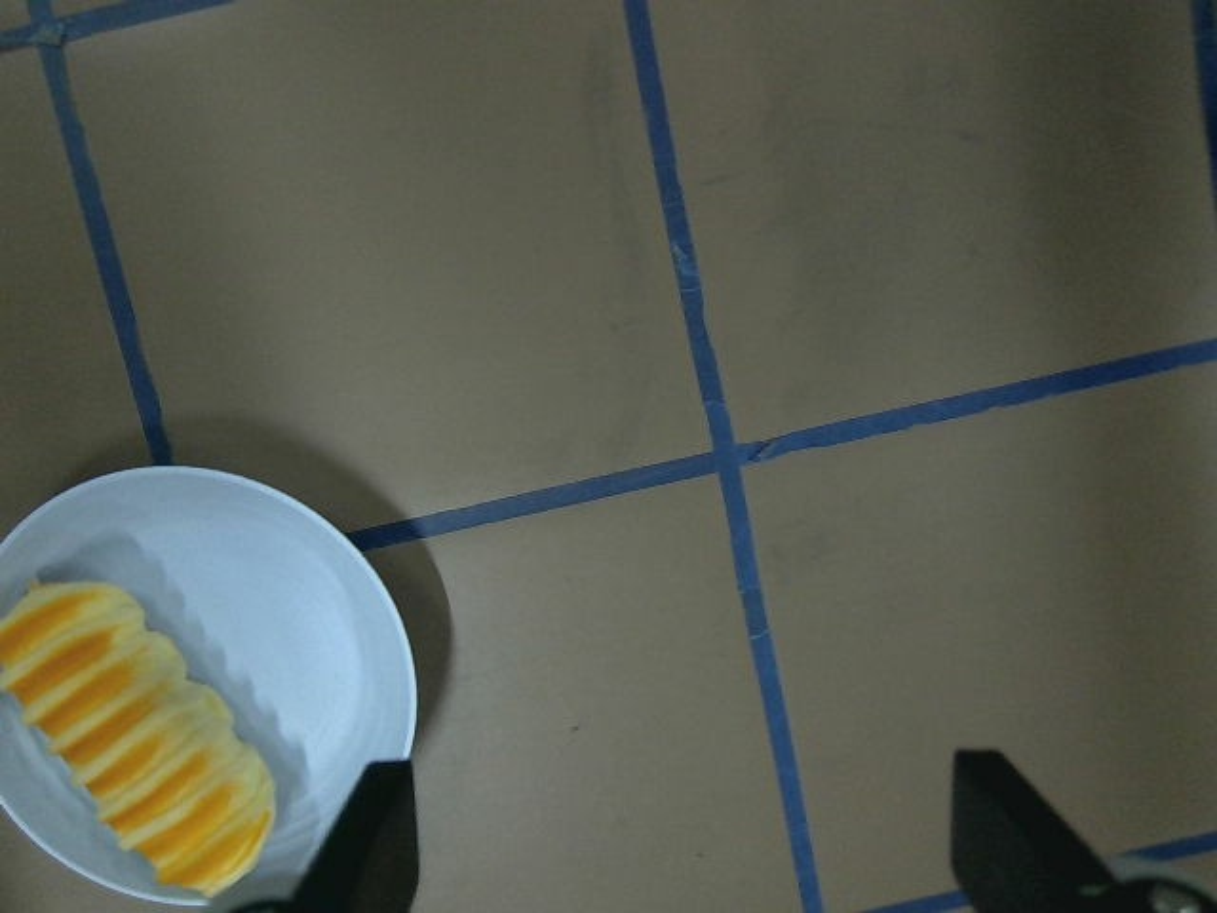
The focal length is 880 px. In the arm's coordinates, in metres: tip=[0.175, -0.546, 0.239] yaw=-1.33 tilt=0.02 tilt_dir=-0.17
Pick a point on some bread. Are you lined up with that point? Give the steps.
Bread: at (145, 737)
Going straight down, the gripper lands at: (637, 544)
Error right in the image: about -0.208 m
Error up in the image: about -0.070 m
Image right, in the arm's axes = (cos(yaw), sin(yaw)) = (cos(-1.33), sin(-1.33)) = (0.238, -0.971)
Image up, in the arm's axes = (-sin(yaw), cos(yaw)) = (0.971, 0.238)
Move = error right * image right + error up * image up = -0.208 * (0.238, -0.971) + (-0.070) * (0.971, 0.238) = (-0.117, 0.185) m
Target = tip + move = (0.175, -0.546) + (-0.117, 0.185) = (0.058, -0.361) m
Distance to move = sqrt((-0.117)^2 + 0.185^2) = 0.219 m
Lined up (within 0.02 m)? 0.219 >= 0.02, so no
